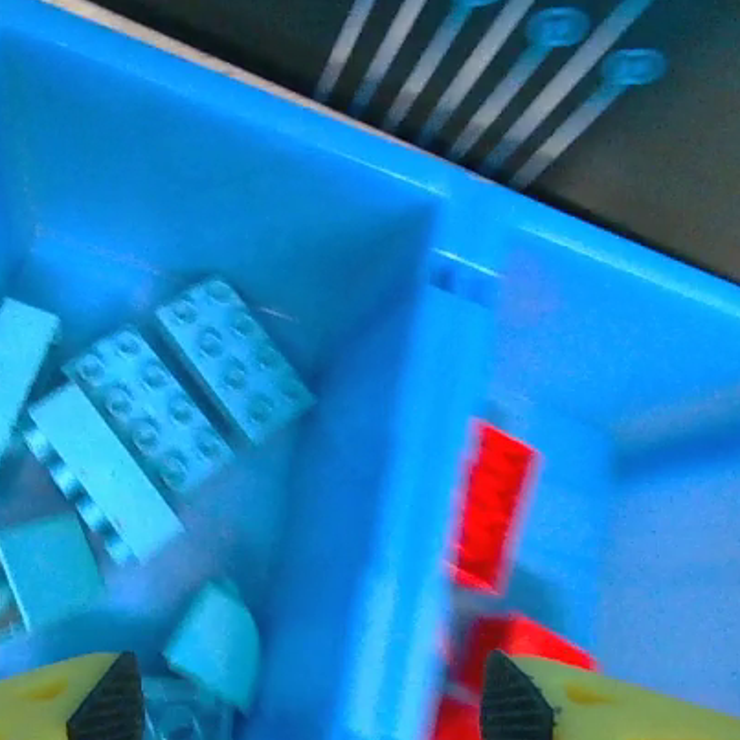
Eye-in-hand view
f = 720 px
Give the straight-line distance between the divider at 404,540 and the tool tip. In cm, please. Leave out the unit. 9.7
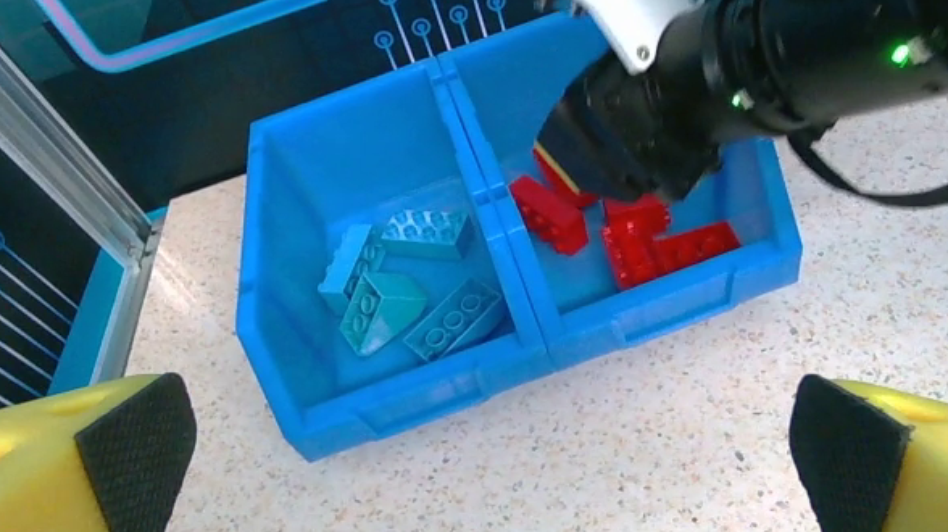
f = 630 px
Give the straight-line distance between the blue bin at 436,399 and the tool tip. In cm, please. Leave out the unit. 27.8
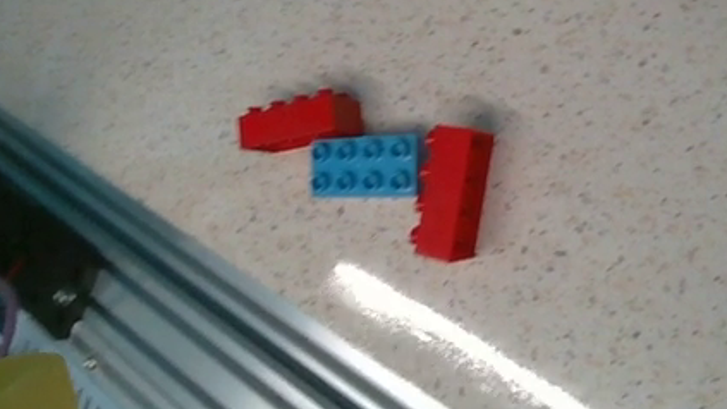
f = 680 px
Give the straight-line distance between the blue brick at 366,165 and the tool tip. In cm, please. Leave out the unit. 25.8
